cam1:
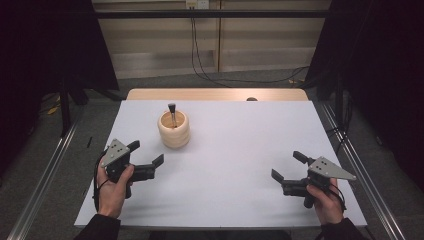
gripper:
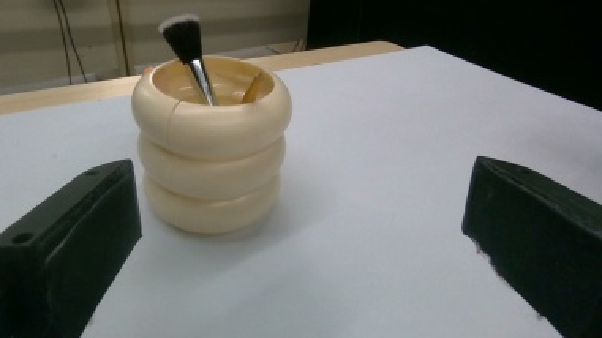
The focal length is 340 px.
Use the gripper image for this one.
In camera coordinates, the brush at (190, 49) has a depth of 9.1 inches.
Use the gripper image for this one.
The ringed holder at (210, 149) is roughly 3.6 inches across.
